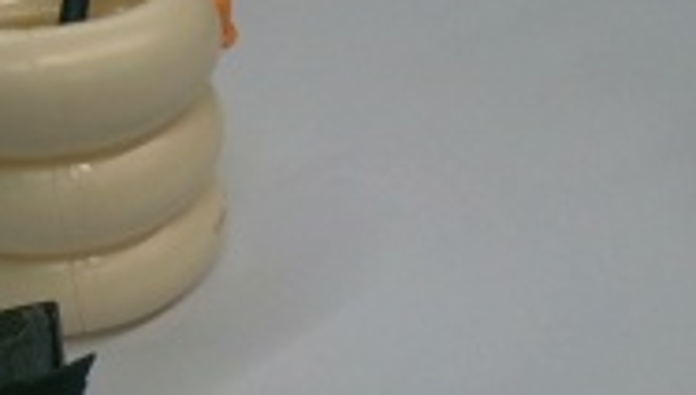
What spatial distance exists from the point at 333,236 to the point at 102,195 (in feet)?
0.348

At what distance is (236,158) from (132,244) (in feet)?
0.355

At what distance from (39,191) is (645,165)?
26.7 cm

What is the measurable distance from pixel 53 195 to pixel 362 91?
0.206m

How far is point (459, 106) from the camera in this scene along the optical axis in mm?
398

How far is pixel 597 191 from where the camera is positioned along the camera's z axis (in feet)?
1.149

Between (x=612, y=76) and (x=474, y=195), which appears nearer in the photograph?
(x=474, y=195)

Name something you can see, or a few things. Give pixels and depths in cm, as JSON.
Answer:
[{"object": "holder", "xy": [35, 117], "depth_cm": 20.6}]

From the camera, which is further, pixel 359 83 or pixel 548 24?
pixel 548 24

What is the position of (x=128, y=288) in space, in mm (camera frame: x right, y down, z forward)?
(-67, 28, 248)

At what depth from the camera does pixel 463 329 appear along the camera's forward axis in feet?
0.902

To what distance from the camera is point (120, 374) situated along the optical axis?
0.247 metres

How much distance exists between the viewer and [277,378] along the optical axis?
25.1cm

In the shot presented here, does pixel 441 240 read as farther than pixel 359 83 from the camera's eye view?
No

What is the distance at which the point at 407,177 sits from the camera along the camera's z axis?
346 mm

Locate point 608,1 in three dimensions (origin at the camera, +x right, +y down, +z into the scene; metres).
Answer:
(0.165, -0.122, 0.519)

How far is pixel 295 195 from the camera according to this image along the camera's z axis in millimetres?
328

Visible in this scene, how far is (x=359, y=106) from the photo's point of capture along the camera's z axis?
1.277 feet
